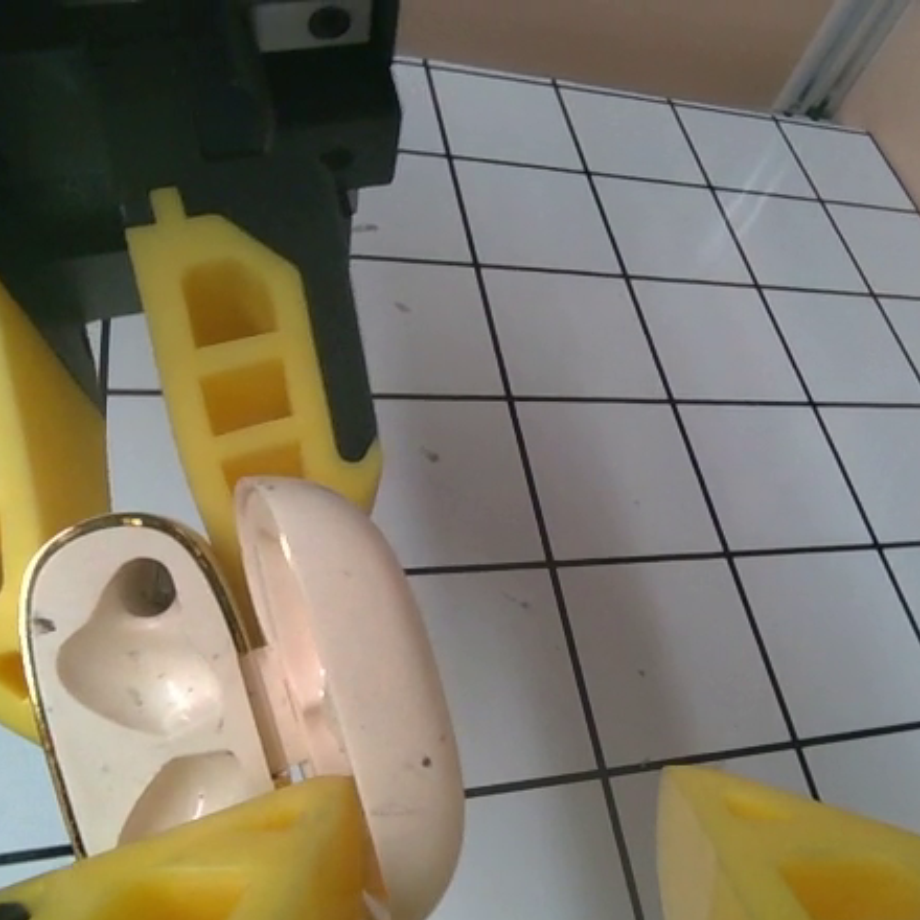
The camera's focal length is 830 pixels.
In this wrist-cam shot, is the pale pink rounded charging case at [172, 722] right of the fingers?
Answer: no
